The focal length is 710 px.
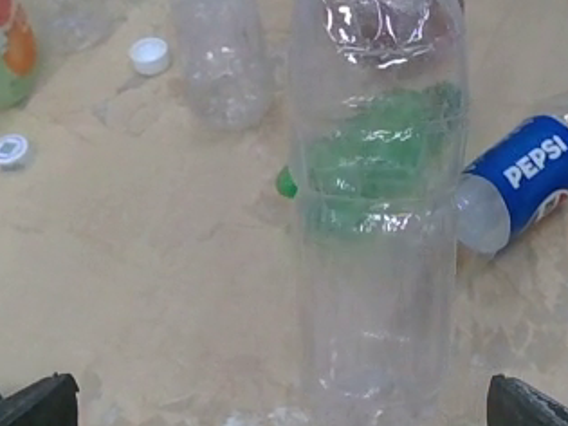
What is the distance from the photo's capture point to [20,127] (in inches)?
22.24

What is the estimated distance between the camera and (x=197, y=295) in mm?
443

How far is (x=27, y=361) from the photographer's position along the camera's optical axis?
0.42 metres

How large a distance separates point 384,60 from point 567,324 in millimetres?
253

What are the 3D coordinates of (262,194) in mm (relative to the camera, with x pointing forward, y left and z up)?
(494, 15, 12)

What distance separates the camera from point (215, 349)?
417mm

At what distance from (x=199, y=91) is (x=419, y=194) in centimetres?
31.0

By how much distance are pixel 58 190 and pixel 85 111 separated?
0.272 feet

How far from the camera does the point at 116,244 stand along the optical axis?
47.7cm

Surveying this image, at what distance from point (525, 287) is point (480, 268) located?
0.03 m

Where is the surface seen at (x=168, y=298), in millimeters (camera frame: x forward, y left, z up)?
(445, 72, -54)

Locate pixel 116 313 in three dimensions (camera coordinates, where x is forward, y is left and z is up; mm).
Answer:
(441, 105, -63)

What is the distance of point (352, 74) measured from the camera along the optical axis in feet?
0.74

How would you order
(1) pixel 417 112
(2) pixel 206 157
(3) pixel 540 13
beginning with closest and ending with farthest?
(1) pixel 417 112, (2) pixel 206 157, (3) pixel 540 13

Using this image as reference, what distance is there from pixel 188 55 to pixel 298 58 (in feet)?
1.02

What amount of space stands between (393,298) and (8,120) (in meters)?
0.43

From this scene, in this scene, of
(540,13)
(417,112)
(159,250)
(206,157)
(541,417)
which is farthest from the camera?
(540,13)

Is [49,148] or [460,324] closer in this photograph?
[460,324]

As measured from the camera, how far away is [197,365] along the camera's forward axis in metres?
0.41

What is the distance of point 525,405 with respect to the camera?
4.76 inches

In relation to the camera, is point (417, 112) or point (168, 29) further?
point (168, 29)

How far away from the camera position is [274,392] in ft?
1.29

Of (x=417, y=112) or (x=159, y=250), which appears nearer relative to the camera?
(x=417, y=112)
